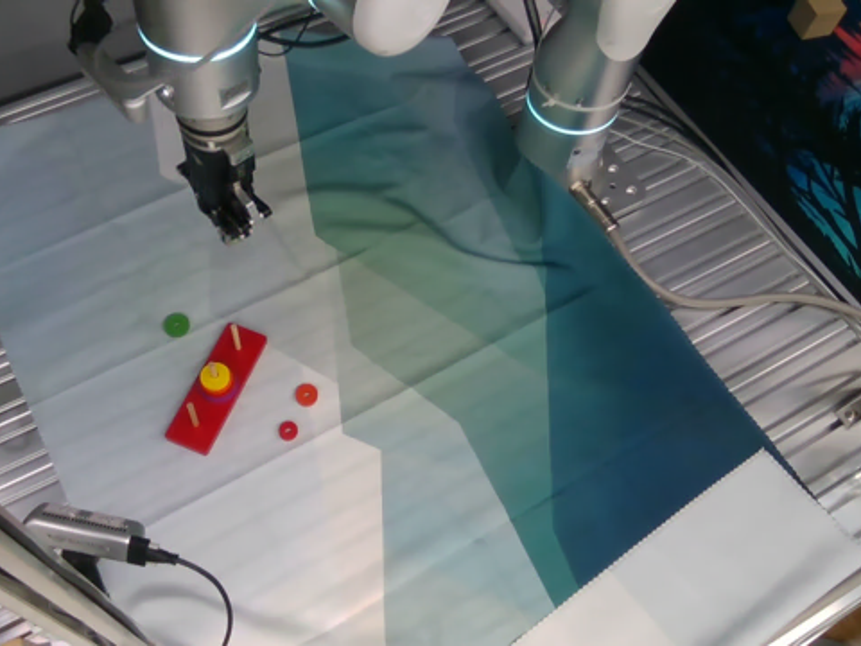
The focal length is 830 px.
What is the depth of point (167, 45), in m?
0.680
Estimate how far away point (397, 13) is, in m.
0.634
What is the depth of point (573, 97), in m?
1.033
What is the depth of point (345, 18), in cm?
65.2
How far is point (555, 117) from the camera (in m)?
1.073
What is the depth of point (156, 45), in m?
0.687
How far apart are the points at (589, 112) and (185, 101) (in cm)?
55.1
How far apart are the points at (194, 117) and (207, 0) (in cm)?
12.9
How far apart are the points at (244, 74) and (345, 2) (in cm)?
13.0
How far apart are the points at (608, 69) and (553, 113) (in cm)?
10.1
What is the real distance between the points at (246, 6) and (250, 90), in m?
0.090
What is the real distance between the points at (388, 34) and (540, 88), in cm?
46.9
